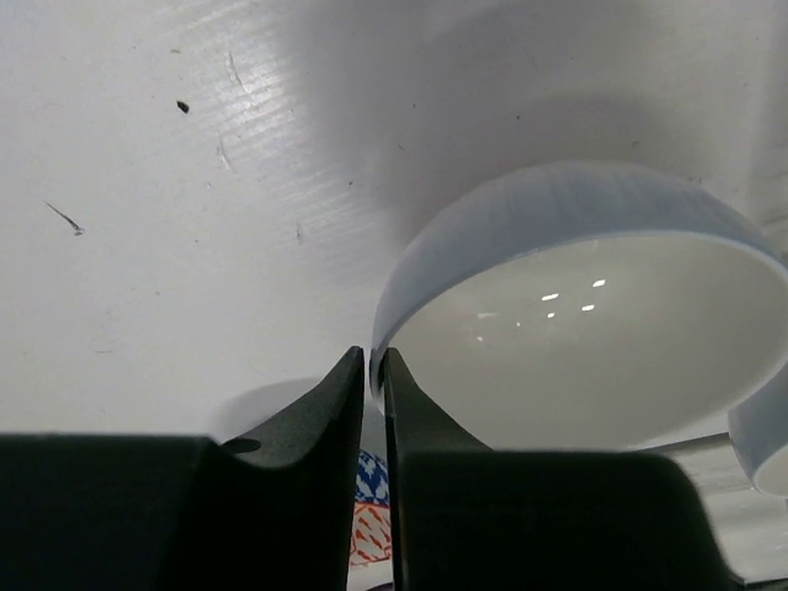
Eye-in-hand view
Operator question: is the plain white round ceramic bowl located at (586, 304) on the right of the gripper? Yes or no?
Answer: yes
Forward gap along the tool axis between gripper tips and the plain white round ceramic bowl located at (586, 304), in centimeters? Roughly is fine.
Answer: 3
